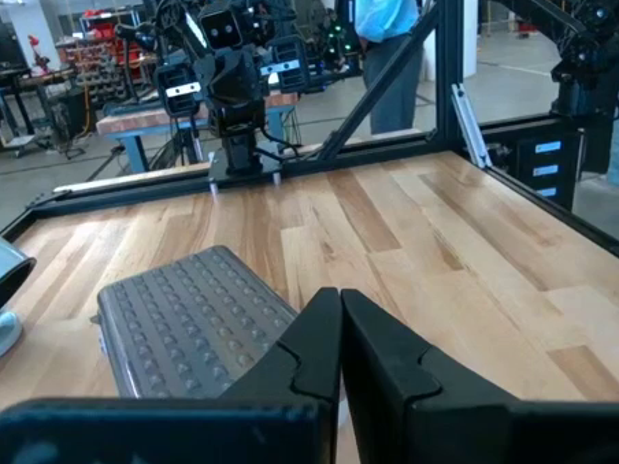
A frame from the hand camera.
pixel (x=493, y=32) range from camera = 4436 millimetres
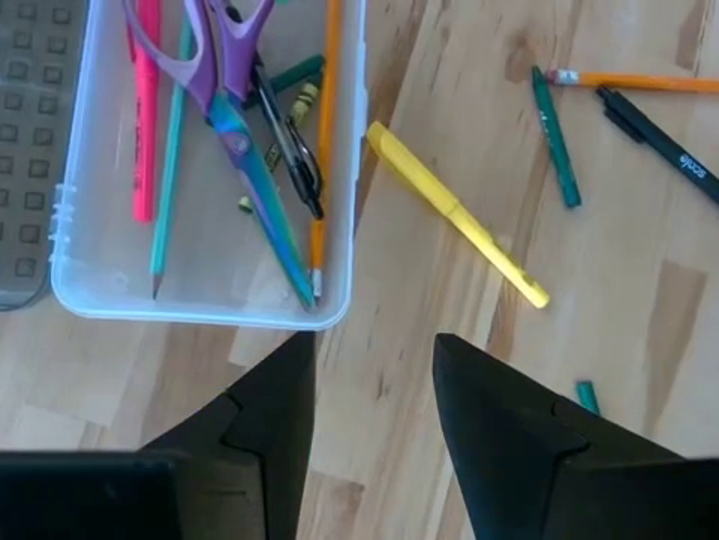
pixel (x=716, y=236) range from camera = 305 millimetres
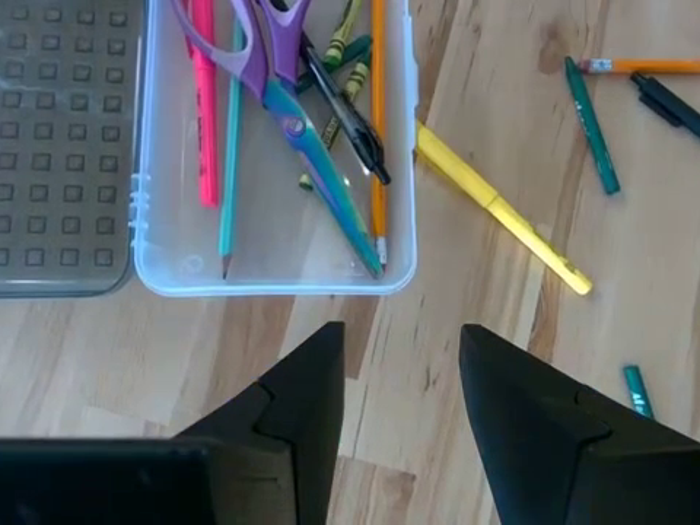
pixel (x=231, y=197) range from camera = 256 millimetres
